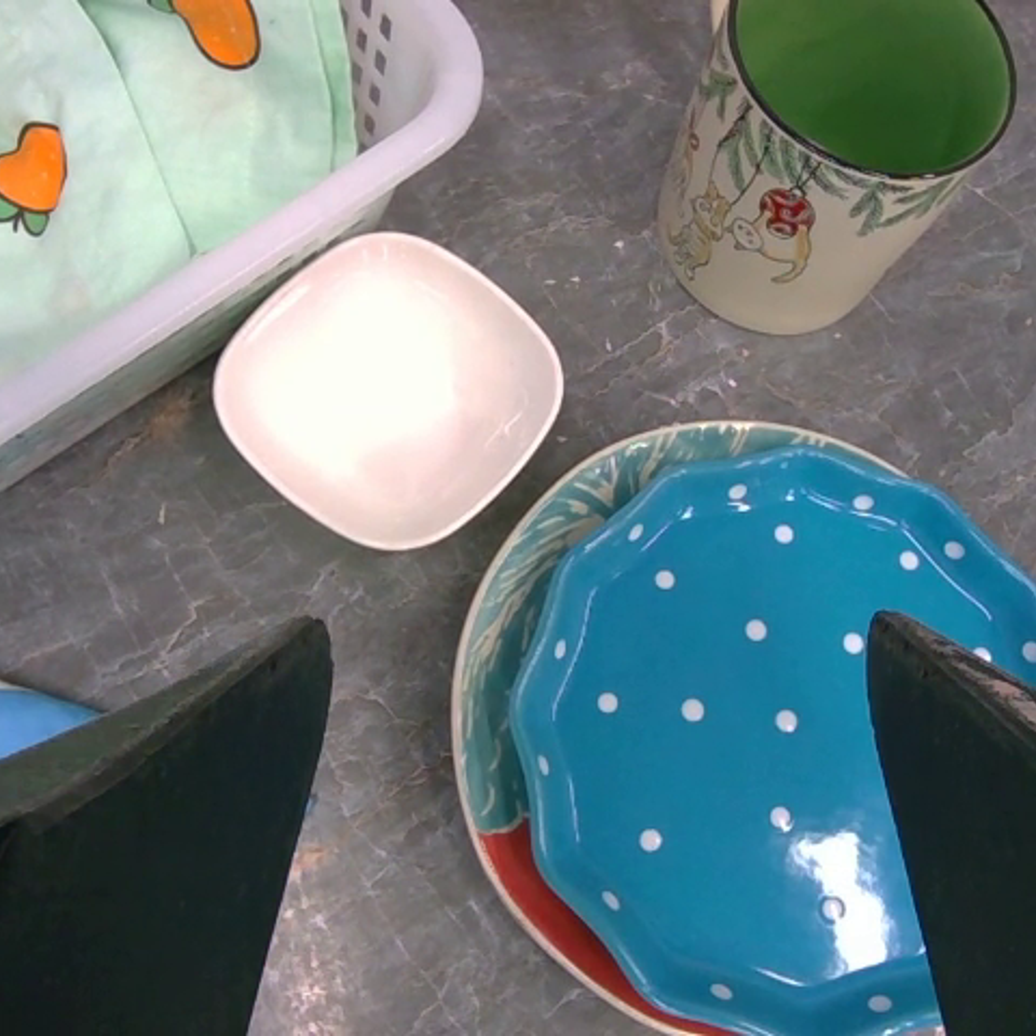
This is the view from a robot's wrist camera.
**Question:** What does the small square white bowl at <391, 383> measure across? Reply in plain English.
**Answer:** About 10.2 centimetres.

